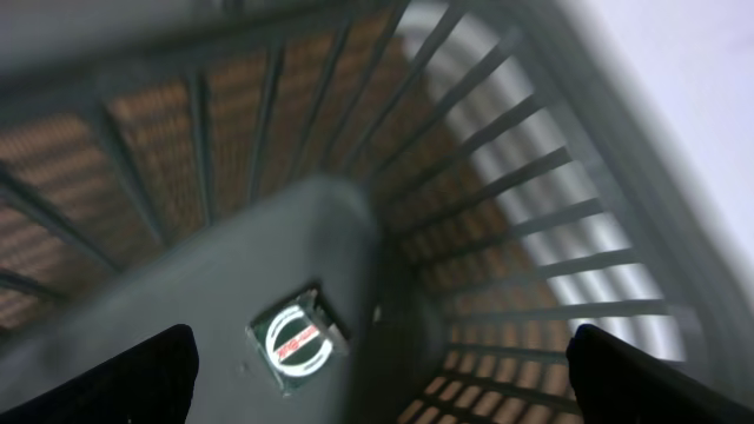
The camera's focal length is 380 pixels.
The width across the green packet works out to 67mm.
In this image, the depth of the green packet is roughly 337mm.
